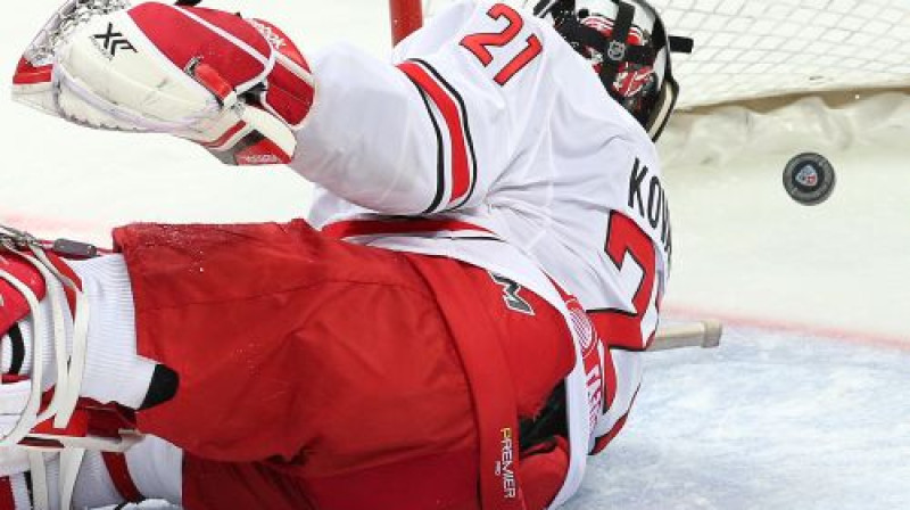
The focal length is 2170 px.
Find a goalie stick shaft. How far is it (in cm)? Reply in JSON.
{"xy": [688, 336], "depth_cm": 312.3}
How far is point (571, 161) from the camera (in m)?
2.542
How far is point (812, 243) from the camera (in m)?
3.834
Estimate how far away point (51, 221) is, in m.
3.548
